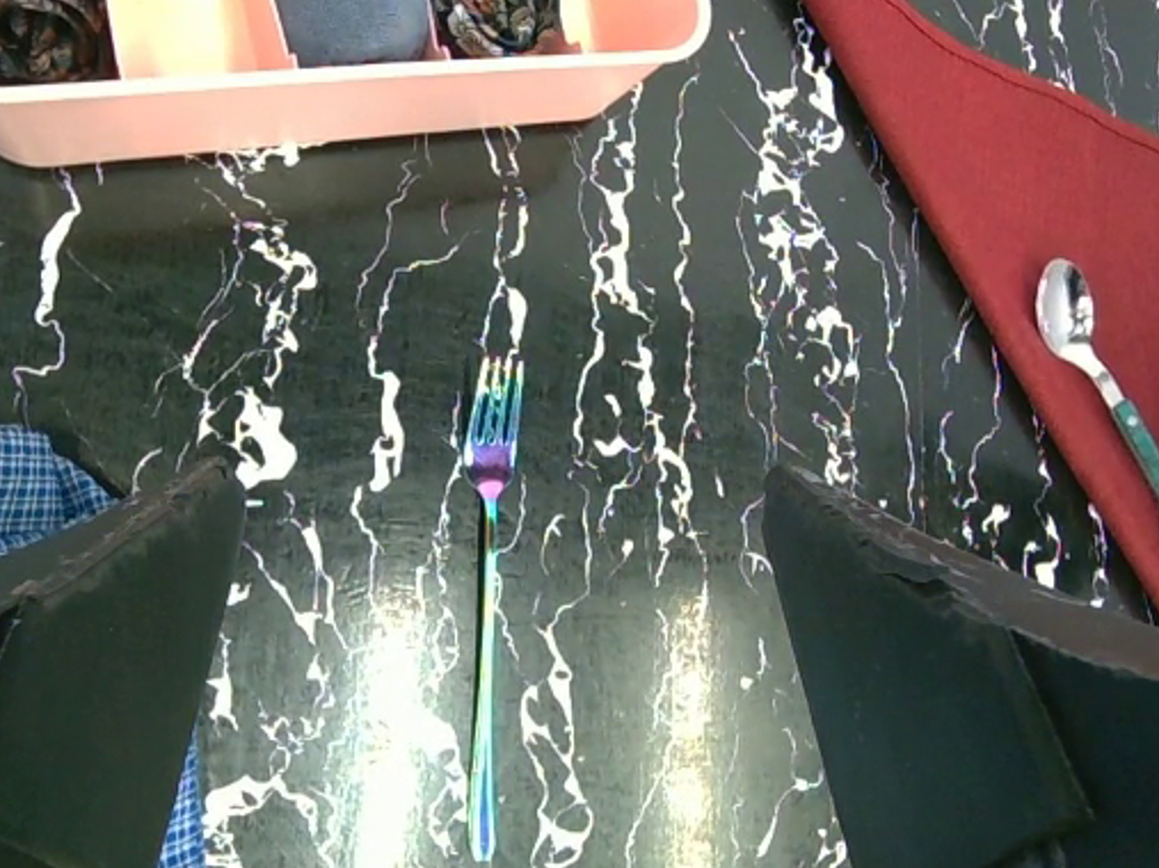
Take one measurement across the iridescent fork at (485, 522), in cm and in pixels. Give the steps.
Actual span ≈ 19.9 cm
Endpoints: (468, 815), (496, 357)
Span in pixels = sqrt((496 - 468)^2 + (815 - 357)^2) = 459 px
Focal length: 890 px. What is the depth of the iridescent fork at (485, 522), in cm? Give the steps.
Depth = focal length * actual span / span in pixels = 890 * 19.9 / 459 = 38.6 cm
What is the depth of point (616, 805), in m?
0.40
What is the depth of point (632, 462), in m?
0.43
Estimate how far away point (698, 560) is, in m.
0.43
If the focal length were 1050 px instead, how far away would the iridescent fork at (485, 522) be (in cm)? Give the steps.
Depth = focal length * actual span / span in pixels = 1050 * 19.9 / 459 = 45.5 cm
